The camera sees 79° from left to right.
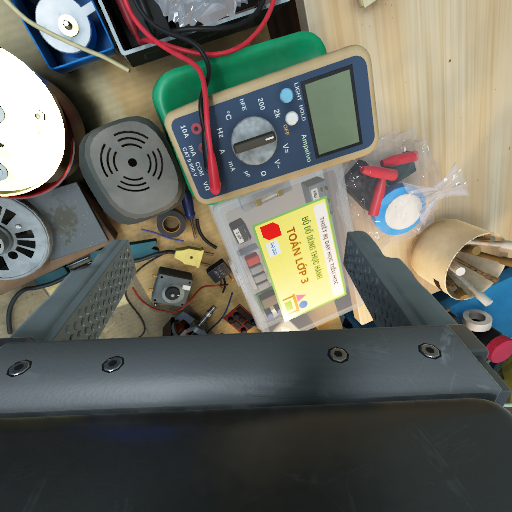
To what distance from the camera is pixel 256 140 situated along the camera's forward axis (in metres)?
0.261

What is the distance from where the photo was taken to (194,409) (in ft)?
0.202

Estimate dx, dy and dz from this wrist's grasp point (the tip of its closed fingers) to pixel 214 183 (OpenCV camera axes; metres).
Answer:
(-0.027, -0.060, 0.101)

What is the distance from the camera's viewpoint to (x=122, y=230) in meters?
0.442

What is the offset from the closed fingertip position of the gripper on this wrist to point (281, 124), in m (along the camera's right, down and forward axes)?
(0.031, -0.111, 0.105)

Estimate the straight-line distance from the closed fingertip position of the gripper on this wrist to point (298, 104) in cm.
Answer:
16.5

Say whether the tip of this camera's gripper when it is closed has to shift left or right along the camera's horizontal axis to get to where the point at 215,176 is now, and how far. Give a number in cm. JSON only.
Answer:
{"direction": "left", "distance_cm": 2.5}

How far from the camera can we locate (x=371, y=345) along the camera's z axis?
0.072 m

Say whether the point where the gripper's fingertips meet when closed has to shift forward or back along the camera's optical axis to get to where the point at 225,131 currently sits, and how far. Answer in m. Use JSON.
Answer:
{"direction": "forward", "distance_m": 0.105}

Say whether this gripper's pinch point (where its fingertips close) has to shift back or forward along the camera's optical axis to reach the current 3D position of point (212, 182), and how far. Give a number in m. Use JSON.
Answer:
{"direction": "forward", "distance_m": 0.101}

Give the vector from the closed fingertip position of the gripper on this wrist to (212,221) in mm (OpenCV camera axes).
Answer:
(-57, -50, 308)

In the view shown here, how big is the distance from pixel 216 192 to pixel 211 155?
0.031m

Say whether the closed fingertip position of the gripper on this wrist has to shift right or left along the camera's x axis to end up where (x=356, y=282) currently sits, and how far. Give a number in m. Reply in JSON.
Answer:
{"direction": "right", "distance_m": 0.056}

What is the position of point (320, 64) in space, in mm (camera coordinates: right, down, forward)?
(52, -153, 249)

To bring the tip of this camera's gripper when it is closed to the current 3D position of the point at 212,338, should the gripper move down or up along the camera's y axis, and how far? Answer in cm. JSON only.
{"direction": "down", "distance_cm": 2.2}

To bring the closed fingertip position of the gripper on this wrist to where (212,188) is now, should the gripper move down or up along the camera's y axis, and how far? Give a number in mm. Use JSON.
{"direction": "up", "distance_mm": 56}

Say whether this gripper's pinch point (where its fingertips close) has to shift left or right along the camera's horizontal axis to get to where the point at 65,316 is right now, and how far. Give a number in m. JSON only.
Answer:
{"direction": "left", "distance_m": 0.056}

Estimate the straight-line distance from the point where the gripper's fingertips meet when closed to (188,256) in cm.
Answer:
32.1
